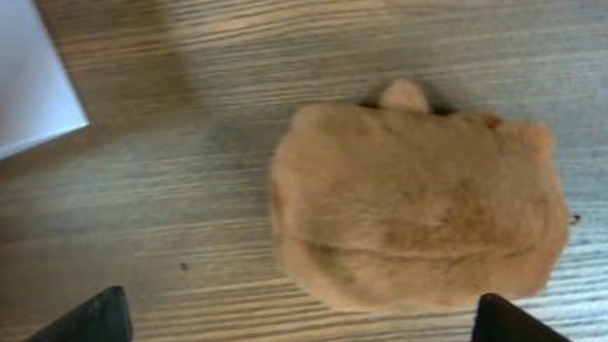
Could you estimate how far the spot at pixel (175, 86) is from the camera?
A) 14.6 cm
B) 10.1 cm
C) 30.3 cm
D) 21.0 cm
D
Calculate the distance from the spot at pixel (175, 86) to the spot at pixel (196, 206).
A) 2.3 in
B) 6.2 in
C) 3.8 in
A
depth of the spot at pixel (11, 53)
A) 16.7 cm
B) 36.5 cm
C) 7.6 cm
A
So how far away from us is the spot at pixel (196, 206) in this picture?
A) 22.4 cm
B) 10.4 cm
A
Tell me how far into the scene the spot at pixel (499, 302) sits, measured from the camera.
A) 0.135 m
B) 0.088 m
B
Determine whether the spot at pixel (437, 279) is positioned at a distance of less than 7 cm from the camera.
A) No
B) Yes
A
